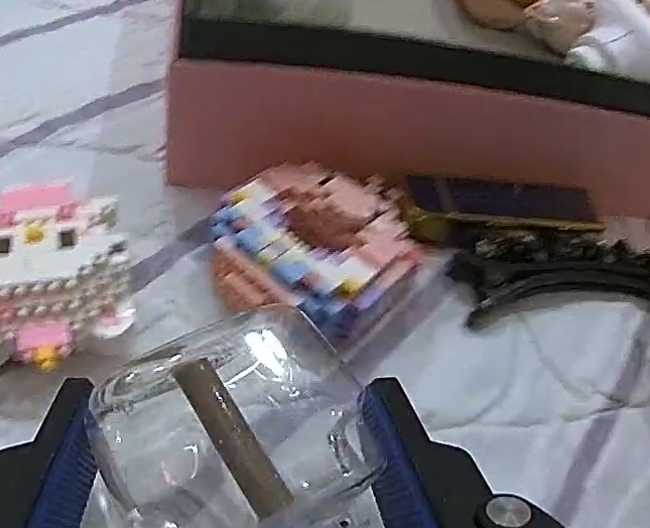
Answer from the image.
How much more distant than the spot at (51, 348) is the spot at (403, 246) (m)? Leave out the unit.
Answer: 0.044
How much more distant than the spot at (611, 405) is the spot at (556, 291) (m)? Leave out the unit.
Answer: 0.026
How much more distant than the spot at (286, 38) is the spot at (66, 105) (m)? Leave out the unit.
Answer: 0.043
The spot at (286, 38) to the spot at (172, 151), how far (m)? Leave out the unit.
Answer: 0.050
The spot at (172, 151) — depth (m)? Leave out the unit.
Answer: 0.183
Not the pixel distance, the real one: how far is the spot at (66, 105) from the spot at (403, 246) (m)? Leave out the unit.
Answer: 0.130
